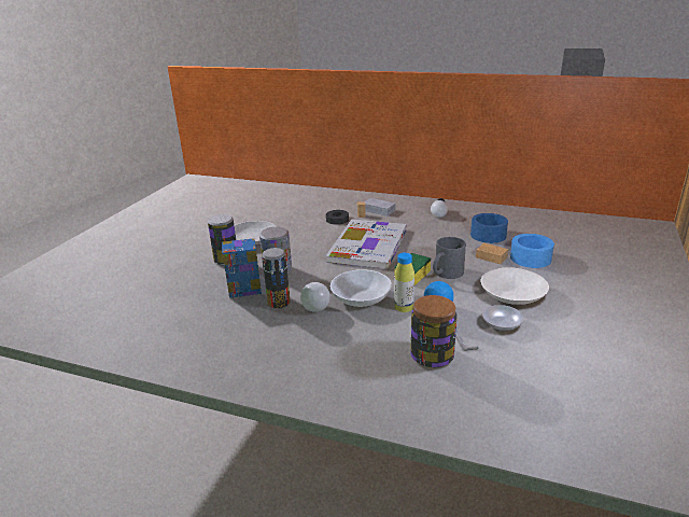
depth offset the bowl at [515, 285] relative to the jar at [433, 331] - 0.30 metres
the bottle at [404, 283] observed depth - 1.22 metres
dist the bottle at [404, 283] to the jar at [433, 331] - 0.21 metres
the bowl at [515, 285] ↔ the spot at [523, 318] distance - 0.17 metres
